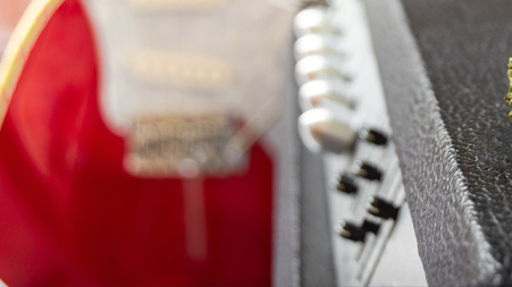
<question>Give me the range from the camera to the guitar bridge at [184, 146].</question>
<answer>85.2 cm.</answer>
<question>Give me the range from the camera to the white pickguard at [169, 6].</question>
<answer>85.7 cm.</answer>
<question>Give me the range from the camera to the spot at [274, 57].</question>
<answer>87.5 cm.</answer>
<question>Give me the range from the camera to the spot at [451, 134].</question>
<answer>48.0 cm.</answer>
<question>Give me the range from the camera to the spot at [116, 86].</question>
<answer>85.4 cm.</answer>
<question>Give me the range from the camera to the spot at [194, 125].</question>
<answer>86.5 cm.</answer>
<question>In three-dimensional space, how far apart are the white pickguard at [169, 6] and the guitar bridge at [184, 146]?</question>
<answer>10.2 cm.</answer>
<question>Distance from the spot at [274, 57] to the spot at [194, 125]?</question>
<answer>7.6 cm.</answer>
